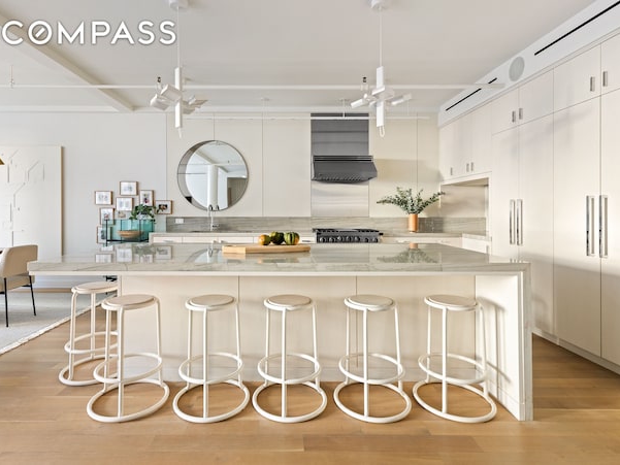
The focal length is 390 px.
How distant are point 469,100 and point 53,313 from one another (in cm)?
541

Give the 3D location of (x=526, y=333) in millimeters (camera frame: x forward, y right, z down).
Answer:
(2129, 1197, 558)

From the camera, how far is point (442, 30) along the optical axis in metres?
3.21

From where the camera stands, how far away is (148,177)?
18.2ft

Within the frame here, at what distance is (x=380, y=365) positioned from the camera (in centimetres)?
258

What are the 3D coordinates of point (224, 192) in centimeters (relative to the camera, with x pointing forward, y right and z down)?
(556, -123, -58)

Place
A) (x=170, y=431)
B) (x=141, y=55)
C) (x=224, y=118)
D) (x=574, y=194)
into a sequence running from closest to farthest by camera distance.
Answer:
(x=170, y=431) → (x=574, y=194) → (x=141, y=55) → (x=224, y=118)

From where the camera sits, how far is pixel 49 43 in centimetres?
338

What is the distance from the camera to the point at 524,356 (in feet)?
7.02

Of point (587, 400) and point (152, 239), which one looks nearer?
point (587, 400)

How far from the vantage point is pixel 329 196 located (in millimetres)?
5597

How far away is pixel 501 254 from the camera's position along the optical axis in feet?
13.3

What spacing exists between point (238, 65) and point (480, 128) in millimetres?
2785

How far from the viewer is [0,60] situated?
3820 mm

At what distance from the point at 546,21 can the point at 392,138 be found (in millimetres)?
2641

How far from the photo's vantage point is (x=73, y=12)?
292cm

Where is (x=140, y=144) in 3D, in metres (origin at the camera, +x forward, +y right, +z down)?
(5.54, -2.43, -1.26)

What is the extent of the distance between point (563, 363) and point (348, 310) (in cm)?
180

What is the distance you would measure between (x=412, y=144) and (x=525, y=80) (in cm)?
209

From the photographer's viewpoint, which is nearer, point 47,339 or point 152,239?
point 47,339

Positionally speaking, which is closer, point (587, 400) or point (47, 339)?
point (587, 400)

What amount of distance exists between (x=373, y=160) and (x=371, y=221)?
877 mm

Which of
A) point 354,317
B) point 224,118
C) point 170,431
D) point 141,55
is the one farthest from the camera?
point 224,118
